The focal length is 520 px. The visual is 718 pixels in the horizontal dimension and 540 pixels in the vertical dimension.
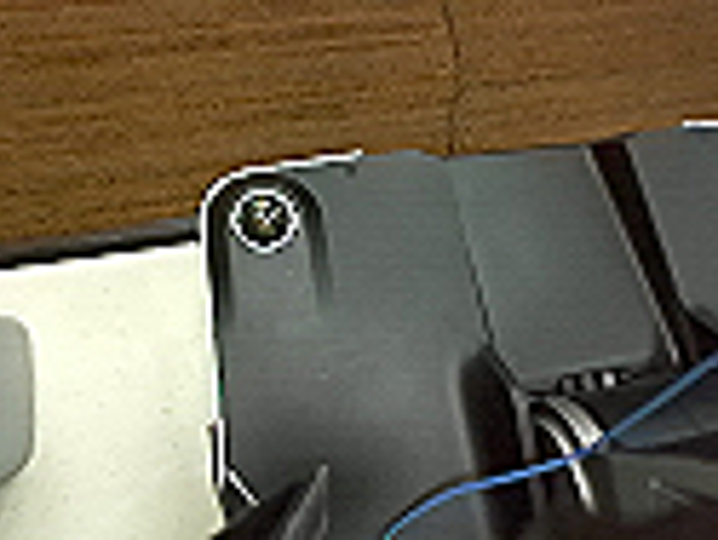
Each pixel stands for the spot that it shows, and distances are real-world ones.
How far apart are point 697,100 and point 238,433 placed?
34.93 inches

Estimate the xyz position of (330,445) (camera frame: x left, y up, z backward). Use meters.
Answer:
(0.022, -0.140, -0.417)

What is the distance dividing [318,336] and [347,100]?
1.504ft

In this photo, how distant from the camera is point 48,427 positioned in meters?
0.55

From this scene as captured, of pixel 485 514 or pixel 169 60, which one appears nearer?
pixel 485 514

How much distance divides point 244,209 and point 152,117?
38.6 centimetres

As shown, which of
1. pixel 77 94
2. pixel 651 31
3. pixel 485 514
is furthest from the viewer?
pixel 651 31

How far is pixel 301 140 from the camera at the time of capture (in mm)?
758

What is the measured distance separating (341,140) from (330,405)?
0.45 m

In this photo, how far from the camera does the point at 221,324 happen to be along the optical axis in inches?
17.21

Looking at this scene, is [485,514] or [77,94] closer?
[485,514]

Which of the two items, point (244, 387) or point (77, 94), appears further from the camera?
point (77, 94)

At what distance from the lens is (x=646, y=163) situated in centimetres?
50.9

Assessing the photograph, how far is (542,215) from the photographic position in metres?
0.51

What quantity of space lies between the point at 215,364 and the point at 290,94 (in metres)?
0.48

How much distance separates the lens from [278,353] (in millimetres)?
434

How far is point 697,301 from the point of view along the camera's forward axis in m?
0.47

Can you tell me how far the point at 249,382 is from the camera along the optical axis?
428 millimetres

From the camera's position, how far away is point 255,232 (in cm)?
45.0

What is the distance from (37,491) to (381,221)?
0.47m

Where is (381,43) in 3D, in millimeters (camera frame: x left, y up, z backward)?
(-36, 349, -800)

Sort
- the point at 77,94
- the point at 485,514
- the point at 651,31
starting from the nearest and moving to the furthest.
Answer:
the point at 485,514 → the point at 77,94 → the point at 651,31

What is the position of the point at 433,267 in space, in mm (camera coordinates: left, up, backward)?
(-67, 3, -460)
